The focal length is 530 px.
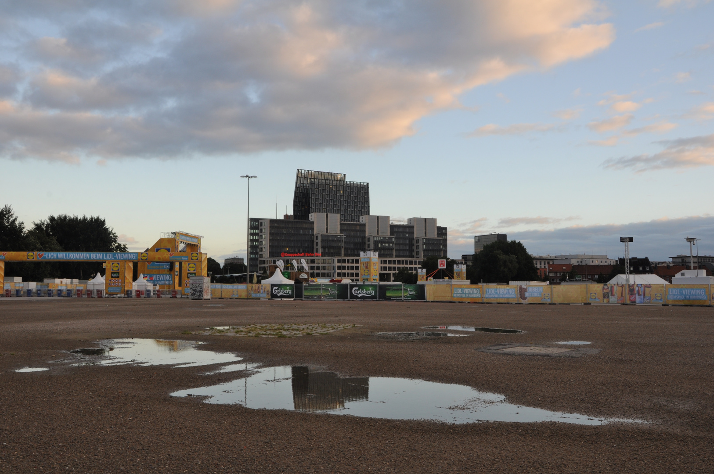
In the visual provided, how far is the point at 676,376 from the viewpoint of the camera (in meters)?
10.3

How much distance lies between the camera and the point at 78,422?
6.87 meters

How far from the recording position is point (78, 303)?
154ft

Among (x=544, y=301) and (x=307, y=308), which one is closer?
(x=307, y=308)

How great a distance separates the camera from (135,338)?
1739cm

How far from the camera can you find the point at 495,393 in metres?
8.77

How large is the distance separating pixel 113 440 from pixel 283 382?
3846mm

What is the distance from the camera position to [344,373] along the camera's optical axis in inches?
420

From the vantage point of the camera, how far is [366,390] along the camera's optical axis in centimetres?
902

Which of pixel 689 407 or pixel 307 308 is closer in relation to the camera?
pixel 689 407

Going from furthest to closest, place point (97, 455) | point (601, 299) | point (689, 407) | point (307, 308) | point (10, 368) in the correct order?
point (601, 299) > point (307, 308) > point (10, 368) > point (689, 407) > point (97, 455)

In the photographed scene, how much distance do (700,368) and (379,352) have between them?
7.18 metres

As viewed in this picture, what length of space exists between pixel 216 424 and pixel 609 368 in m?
8.41

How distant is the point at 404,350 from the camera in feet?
47.5

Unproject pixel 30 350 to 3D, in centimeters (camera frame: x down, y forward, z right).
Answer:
(303, 1418, -870)

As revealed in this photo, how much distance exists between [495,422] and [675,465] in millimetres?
2146

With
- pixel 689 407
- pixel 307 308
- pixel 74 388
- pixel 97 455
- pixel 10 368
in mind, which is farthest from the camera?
pixel 307 308

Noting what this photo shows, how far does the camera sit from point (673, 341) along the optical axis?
16.7 meters

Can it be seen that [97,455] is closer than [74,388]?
Yes

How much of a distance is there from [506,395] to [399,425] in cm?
266

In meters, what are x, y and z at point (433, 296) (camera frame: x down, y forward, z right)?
(6.07, 53.81, 7.71)

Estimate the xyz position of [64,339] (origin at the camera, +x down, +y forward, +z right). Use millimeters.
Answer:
(3248, 16766, -9217)

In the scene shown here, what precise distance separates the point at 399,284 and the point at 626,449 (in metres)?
51.5
